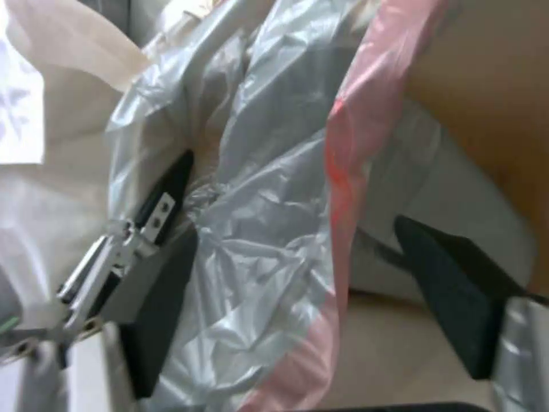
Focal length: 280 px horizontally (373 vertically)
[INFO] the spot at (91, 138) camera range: 34 centimetres
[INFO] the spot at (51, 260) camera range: 33 centimetres
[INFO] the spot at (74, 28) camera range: 29 centimetres
